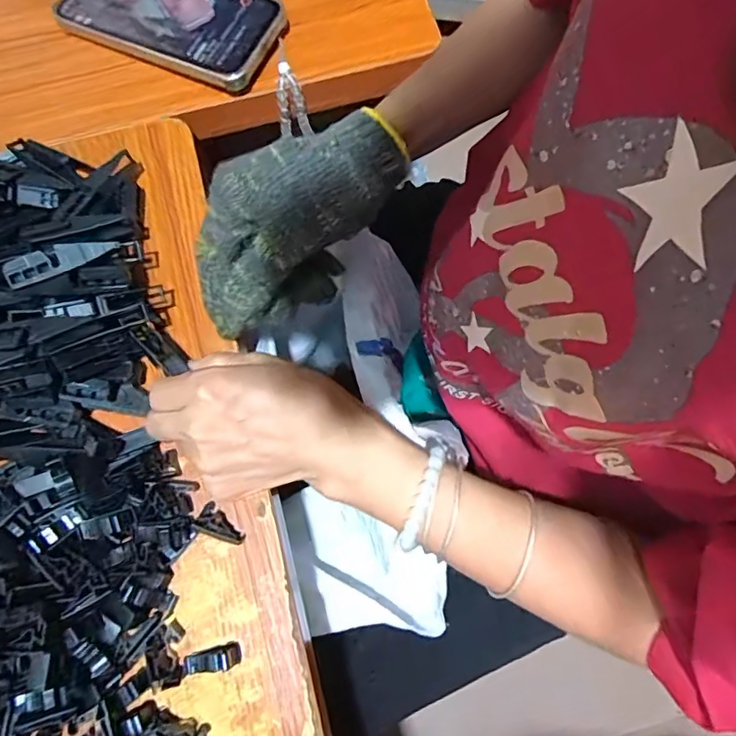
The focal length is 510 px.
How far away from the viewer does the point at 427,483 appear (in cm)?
26.3

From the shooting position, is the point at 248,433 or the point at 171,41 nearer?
the point at 248,433

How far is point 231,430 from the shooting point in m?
0.25

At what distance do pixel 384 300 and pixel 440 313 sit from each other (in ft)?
0.29

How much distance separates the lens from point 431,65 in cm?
28.7

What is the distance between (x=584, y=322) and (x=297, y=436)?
146 millimetres

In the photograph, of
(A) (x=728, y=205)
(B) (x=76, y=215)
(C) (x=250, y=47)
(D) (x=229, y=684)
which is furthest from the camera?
(C) (x=250, y=47)

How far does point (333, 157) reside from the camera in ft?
0.88

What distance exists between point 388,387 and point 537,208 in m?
0.15

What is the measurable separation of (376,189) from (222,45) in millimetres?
199

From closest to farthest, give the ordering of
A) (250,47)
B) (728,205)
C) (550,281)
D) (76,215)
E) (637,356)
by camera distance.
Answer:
(728,205)
(637,356)
(550,281)
(76,215)
(250,47)

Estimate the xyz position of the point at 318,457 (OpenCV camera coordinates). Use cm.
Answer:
(-2.6, 4.6, 26.5)

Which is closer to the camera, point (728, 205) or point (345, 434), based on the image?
point (728, 205)

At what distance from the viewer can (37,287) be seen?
11.86 inches

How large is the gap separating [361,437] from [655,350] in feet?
0.49

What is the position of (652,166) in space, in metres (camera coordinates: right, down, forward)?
(0.084, -0.060, 0.152)

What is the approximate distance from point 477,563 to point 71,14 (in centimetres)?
47.8

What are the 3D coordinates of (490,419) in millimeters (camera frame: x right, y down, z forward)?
(77, 32, 325)

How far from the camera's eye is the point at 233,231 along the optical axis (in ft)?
0.91

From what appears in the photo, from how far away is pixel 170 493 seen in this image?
299 millimetres

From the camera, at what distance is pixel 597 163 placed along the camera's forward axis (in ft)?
0.54

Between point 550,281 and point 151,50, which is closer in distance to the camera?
point 550,281

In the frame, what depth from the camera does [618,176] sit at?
16.1 centimetres
